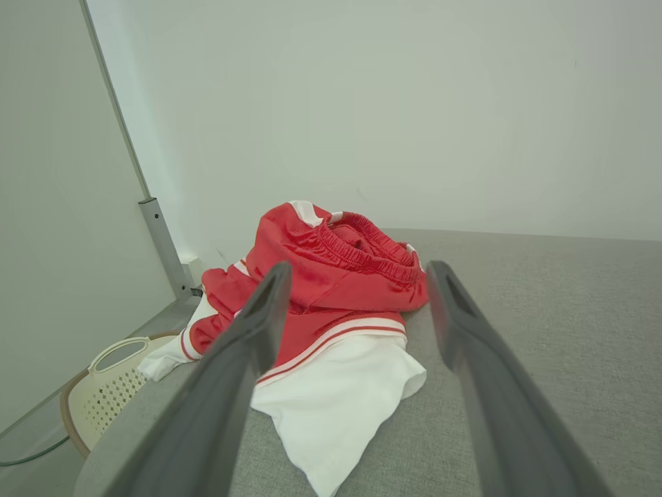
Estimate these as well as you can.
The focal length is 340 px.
How far from the camera would you say the point at (35, 60) is, in cm? 73.6 cm.
For the point at (116, 63) and the point at (554, 301), whose distance to the camera is larger? The point at (116, 63).
How far back from the lens is the point at (359, 462), in cm? 22.6 cm.
Which is nearer to us in this shot, the point at (6, 319) or the point at (228, 224)? The point at (6, 319).
Estimate the true distance between the point at (157, 64) and the point at (359, 462). (in cm) 100.3 cm.
Range to the point at (157, 64), in cm? 88.1 cm.
